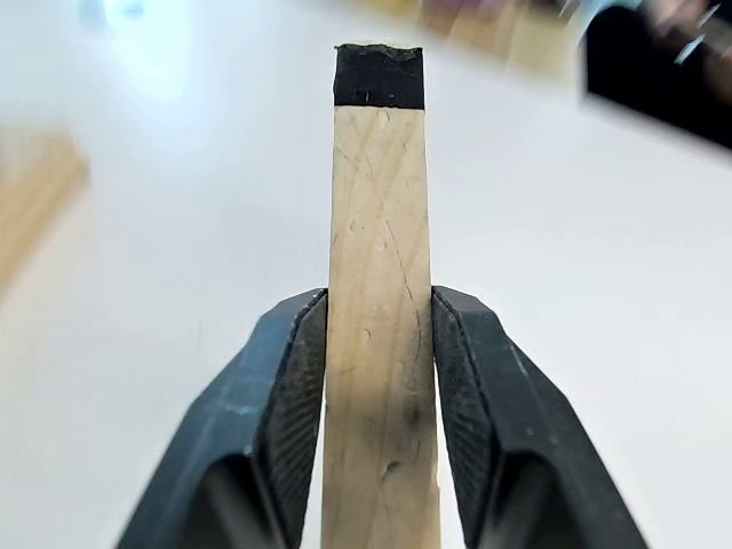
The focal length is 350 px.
[request] Estimate how far from the lens the wooden leg seen at (383, 263) is. (in cm)
[reply] Around 9.9 centimeters.
[request] Which one is deeper in the image, pixel (386, 189) or pixel (82, 187)?
[reply] It's pixel (82, 187).
[request] Verify: pixel (419, 237) has smaller depth from the camera than pixel (78, 204).
[reply] Yes
[request] Pixel (436, 320) — depth? (in cm)
[reply] About 9.2 centimeters.
[request] If you measured from the camera, would pixel (392, 368) or pixel (415, 82) be closer?
[reply] I'd say pixel (392, 368).
